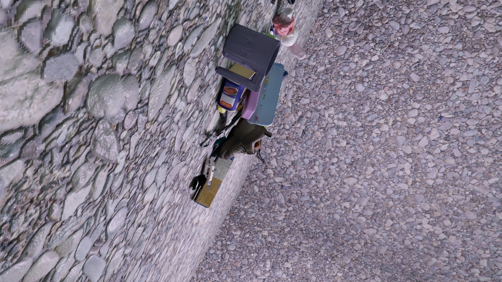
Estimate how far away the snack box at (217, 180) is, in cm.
128.3
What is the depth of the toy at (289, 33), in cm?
121.8
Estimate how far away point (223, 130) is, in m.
1.04
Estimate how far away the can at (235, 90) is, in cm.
93.8
